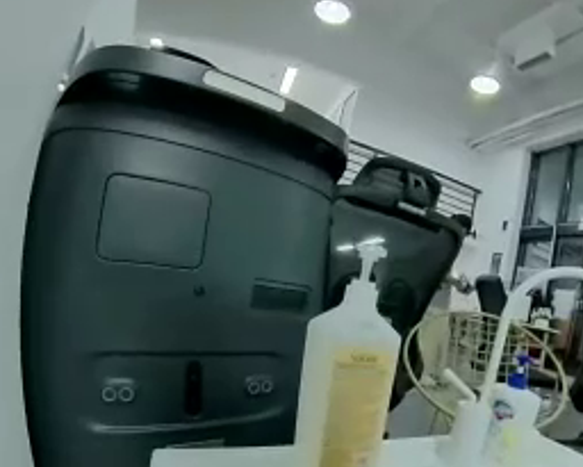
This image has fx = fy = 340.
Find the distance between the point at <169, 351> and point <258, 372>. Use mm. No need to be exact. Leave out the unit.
154
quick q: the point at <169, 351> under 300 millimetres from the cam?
no
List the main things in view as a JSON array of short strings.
["large dark plastic object with a panel on its side", "second dark object behind it", "clear pump bottle with a yellow label", "small bottle with a blue top", "white curved spout", "round wire frame", "ceiling lights", "window"]
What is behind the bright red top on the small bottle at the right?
The small bottle's top is blue, not red; a wire frame is behind it.
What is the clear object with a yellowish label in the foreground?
A pump bottle
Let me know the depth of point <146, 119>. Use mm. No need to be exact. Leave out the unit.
570
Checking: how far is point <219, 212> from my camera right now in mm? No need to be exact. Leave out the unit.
601
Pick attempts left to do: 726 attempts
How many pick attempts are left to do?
726 attempts
